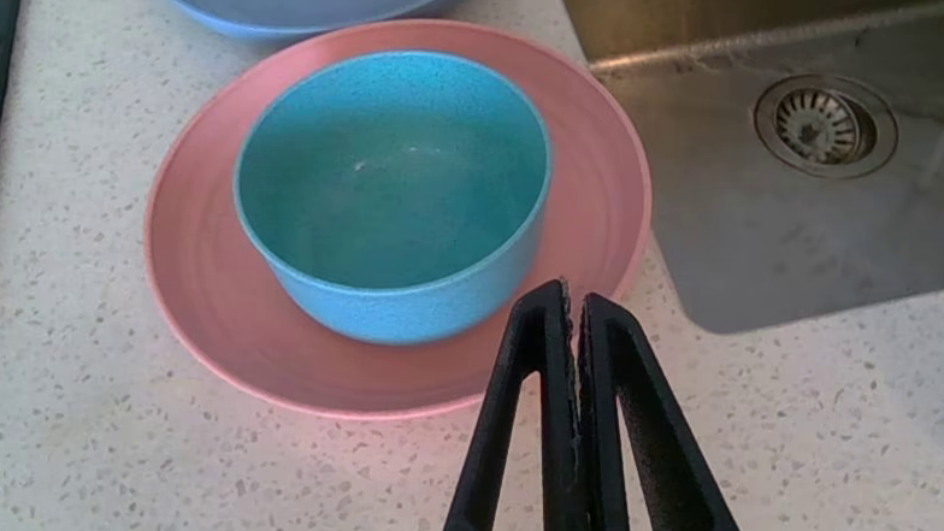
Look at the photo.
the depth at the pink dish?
270 millimeters.
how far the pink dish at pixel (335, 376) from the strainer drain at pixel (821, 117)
533 millimeters.
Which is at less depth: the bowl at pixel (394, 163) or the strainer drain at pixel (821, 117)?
The bowl.
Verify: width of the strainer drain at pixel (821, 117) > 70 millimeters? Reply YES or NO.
YES.
